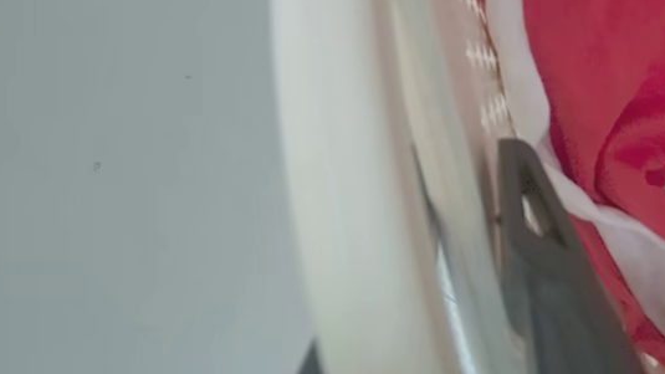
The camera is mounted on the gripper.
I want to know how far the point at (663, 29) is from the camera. Roughly 12.1 cm from the viewpoint.
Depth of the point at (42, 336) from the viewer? Maybe 23.8 cm.
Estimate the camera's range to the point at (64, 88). Depth: 22.3 cm.
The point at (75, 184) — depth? I'd say 22.7 cm.
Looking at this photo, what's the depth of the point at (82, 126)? Somewhere near 22.3 cm.
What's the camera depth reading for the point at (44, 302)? Its depth is about 23.6 cm.
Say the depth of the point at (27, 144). Around 22.8 cm.
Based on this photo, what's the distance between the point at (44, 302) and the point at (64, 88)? ~7.3 cm
